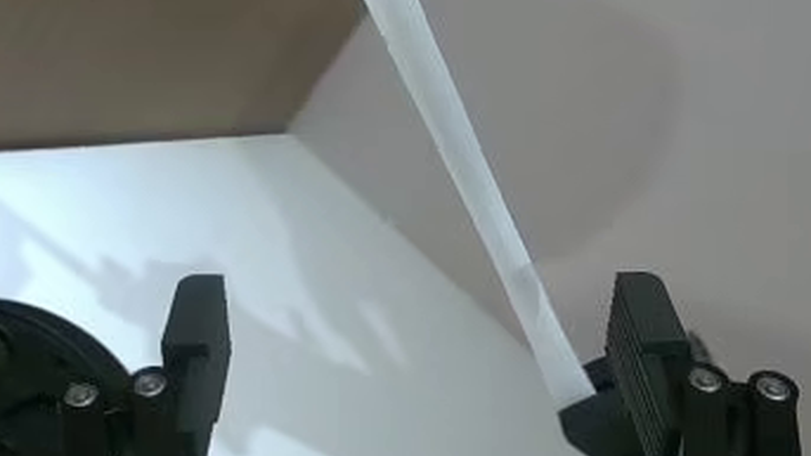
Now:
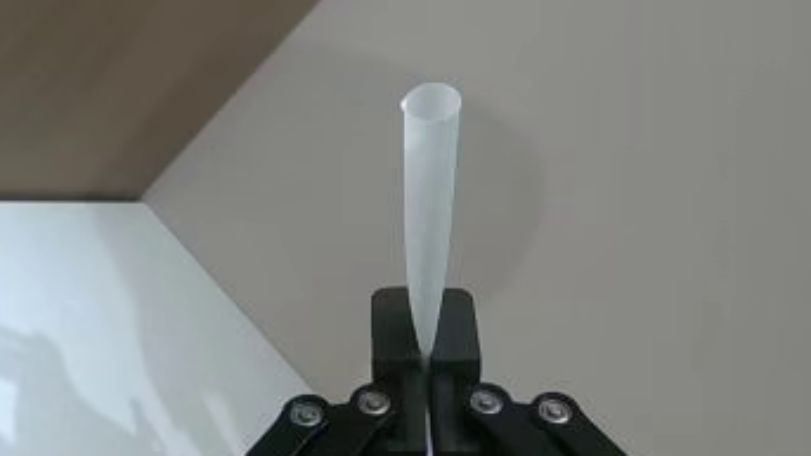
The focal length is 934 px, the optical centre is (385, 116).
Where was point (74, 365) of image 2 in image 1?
[236, 282]
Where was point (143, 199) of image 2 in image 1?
[289, 130]
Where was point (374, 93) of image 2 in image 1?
[496, 1]
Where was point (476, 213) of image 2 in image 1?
[611, 108]
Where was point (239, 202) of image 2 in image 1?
[379, 123]
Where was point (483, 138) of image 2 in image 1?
[610, 32]
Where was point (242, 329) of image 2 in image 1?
[395, 243]
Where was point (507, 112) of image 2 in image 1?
[631, 3]
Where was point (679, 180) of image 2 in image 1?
out of view
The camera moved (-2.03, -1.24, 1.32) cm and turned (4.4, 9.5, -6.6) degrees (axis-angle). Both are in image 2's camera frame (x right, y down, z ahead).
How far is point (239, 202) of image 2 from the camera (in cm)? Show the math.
Match in image 1: (379, 123)
Lens distortion: small
Corrected for the turn = (379, 123) rotated by (-4.4, -9.5, 6.6) degrees = (218, 186)
Parallax in x = 218 - 239 = -21 px
Pixels from centre = 218 - 385 = -167 px
Depth = (focal length * move right - pixels from centre * move ahead) / parallax = (934 * (-2.03) - (-167) * 1.32) / (-21) = (-1896.02 - (-220.44)) / (-21) = -1675.58 / (-21) = 79.8 cm
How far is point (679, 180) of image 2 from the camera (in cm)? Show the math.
Match in image 1: out of view, so can't triangulate
Depth ~ 69.0 cm
